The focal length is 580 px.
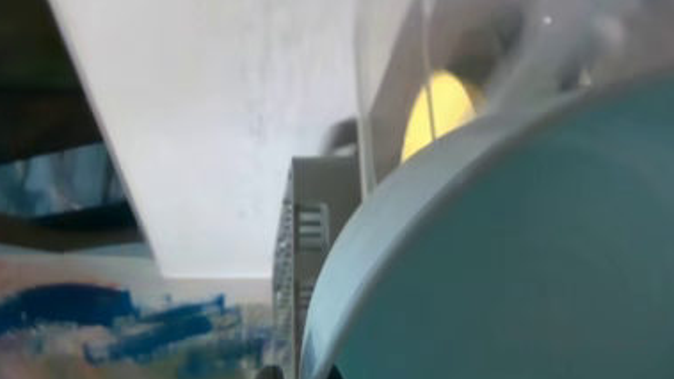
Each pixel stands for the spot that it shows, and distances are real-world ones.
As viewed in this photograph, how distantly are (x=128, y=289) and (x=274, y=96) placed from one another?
78.2 cm

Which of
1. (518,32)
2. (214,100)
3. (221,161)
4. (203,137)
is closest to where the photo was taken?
(518,32)

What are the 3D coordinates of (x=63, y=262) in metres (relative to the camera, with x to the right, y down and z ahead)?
(-0.640, 0.170, 1.292)

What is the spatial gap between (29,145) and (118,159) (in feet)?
1.552

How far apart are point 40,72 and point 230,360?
2.513 feet

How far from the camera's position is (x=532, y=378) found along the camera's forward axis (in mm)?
142

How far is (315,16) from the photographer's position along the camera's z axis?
1.952 ft

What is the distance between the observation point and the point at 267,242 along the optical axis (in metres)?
1.153

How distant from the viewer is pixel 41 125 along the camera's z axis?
3.897ft

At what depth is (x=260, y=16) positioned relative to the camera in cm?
58.9

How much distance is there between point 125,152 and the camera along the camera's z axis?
81.4 cm

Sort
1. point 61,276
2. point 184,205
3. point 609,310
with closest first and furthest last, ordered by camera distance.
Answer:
point 609,310, point 184,205, point 61,276

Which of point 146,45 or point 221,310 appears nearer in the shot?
point 146,45

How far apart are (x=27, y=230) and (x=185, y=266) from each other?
0.375m

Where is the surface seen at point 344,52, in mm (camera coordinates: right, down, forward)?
(6, -152, 647)

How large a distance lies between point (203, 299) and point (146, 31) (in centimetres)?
83.7

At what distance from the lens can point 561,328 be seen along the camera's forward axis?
139 millimetres

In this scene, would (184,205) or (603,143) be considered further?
(184,205)

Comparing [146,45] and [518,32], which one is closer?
[518,32]

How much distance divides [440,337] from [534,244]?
2.9cm

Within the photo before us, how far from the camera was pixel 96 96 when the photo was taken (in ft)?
2.278

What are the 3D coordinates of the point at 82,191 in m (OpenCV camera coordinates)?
(-0.583, 0.004, 1.275)

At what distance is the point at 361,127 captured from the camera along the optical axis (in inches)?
30.45
